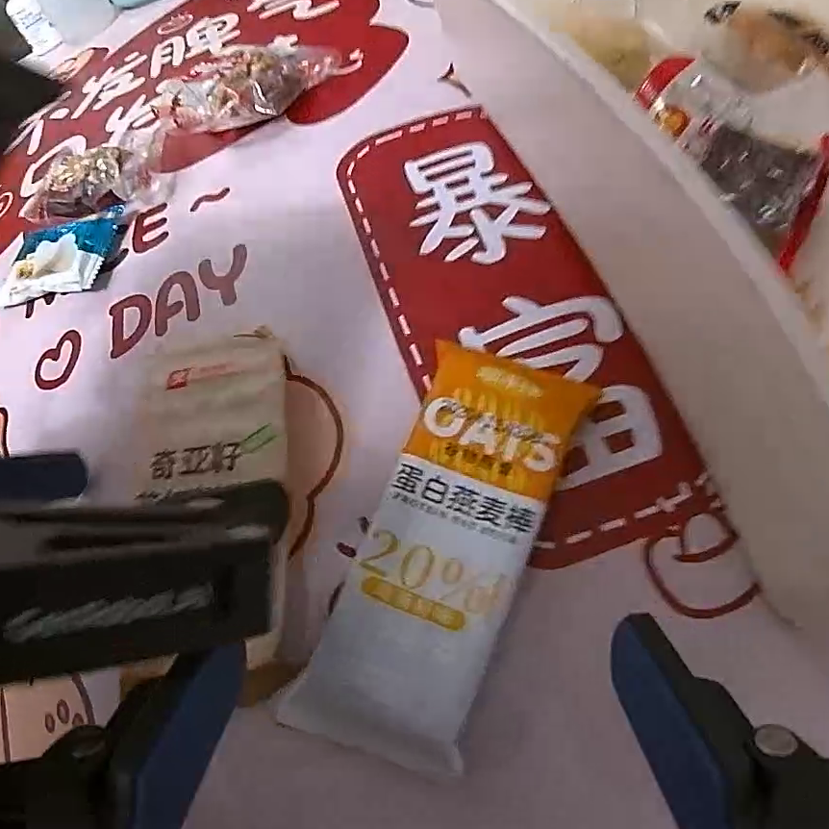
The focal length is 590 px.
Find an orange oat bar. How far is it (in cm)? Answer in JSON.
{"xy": [456, 514], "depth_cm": 15.5}
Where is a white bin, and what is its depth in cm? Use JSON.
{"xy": [629, 205], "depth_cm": 13.8}
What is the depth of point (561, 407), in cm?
16.3
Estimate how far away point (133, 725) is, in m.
0.074
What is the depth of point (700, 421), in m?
0.154
